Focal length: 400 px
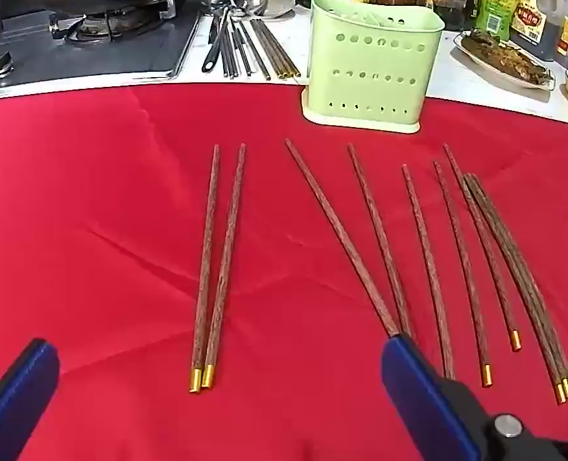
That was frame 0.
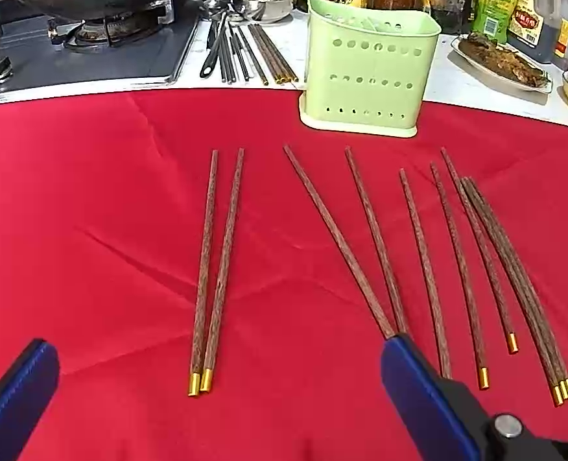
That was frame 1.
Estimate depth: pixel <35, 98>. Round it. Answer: 48 centimetres
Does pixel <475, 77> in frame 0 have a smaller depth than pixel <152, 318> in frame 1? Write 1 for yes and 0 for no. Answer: 0
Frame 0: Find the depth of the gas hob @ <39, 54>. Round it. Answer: 55 centimetres
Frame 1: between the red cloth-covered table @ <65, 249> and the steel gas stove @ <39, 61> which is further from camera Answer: the steel gas stove
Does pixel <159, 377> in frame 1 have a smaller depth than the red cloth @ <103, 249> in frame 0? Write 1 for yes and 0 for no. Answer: 1
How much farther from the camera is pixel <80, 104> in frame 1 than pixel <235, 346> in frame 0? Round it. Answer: 20 centimetres
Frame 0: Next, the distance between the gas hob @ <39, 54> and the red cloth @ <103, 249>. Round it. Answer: 49 centimetres
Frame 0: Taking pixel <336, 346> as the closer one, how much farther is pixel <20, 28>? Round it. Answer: 39 centimetres
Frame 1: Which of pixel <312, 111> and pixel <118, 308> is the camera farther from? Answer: pixel <312, 111>
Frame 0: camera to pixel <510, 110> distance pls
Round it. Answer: 53 centimetres
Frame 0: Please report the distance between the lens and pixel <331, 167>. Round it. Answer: 39 centimetres
